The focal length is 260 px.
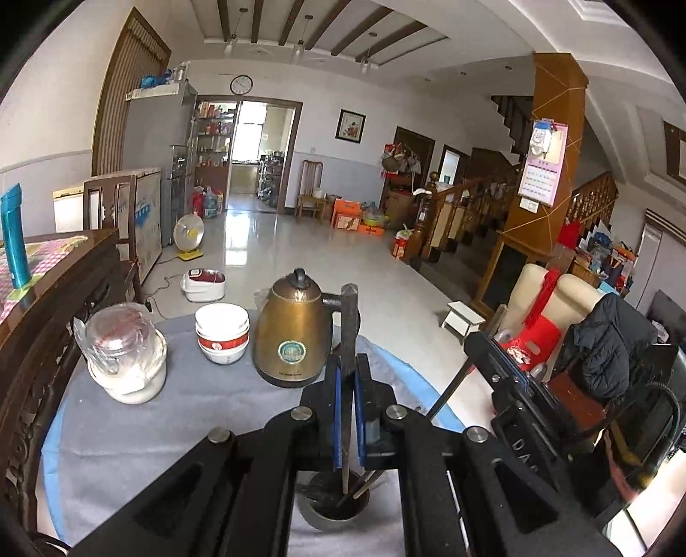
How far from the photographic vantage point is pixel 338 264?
113.57 inches

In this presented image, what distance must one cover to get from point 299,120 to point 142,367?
4578 millimetres

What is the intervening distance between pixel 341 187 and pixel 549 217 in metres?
3.720

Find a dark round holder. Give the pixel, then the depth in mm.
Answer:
[334,510], 242 mm

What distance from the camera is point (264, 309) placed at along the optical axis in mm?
488

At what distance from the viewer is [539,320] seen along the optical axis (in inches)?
54.25

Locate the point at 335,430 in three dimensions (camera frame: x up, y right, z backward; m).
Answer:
(-0.044, -0.002, -0.077)

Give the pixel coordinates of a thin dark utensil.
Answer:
(348, 326)

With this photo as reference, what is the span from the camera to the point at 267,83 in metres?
3.169

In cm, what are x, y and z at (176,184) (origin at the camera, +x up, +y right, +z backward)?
(123.6, -184.9, -233.9)

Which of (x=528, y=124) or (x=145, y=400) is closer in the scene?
(x=145, y=400)

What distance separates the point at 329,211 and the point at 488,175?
104.58 inches

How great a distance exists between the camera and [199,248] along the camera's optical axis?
254.7 centimetres

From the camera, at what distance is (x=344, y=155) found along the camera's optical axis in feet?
14.067

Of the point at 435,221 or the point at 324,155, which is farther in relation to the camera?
the point at 324,155

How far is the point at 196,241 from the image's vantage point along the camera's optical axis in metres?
2.248

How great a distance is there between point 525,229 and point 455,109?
4240 mm

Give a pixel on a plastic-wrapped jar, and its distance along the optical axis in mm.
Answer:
[124, 356], 319 mm

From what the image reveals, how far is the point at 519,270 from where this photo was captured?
187.7 cm

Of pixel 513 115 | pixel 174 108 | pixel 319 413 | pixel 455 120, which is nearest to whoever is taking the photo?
pixel 319 413

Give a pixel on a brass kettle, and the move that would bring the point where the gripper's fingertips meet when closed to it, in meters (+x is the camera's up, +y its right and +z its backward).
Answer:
[293,330], offset (-0.031, -0.088, -0.342)
